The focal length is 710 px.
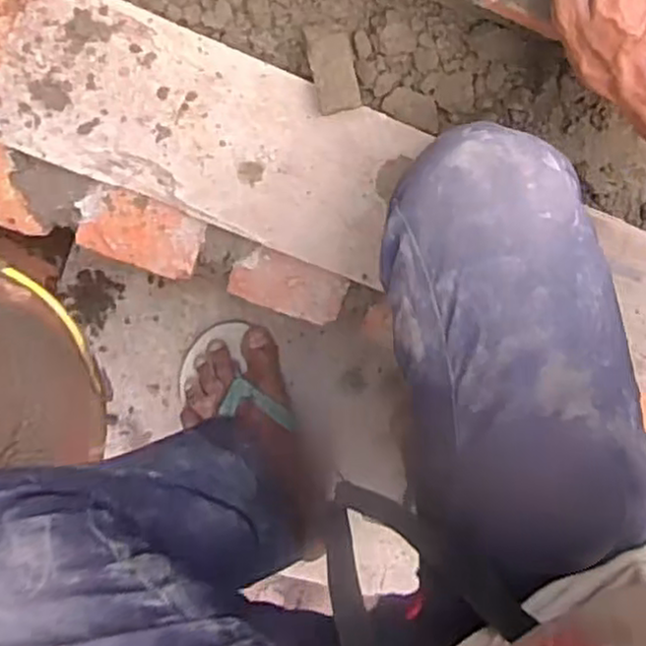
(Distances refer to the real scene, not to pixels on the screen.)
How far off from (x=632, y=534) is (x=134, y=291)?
0.527m

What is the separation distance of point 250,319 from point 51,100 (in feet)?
1.019

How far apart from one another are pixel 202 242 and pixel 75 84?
6.00 inches

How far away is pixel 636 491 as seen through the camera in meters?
0.470

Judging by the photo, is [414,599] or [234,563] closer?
[414,599]

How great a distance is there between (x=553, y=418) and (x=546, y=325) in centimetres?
6.1

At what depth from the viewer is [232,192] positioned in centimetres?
55.6

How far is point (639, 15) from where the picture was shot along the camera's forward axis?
338 millimetres

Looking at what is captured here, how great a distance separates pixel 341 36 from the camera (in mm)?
489

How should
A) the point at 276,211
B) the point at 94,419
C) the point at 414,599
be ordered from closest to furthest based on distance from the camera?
the point at 414,599 < the point at 276,211 < the point at 94,419

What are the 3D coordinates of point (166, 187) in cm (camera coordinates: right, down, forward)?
(-11.9, -10.7, 56.0)

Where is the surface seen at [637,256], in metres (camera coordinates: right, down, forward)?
(0.260, -0.054, 0.556)

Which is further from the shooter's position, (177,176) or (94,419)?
(94,419)

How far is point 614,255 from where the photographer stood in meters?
0.559

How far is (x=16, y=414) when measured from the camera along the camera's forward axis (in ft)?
2.153

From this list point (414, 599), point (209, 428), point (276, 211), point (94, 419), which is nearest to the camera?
point (414, 599)

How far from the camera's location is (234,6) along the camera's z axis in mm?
516

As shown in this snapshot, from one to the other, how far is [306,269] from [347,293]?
4.0 cm

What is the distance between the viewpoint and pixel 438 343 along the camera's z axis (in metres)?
0.430

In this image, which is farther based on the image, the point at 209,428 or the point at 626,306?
the point at 209,428

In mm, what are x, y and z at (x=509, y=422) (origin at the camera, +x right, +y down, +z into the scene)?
(115, 60, 435)

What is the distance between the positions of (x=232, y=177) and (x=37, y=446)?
289 mm

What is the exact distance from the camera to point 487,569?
1.569 ft
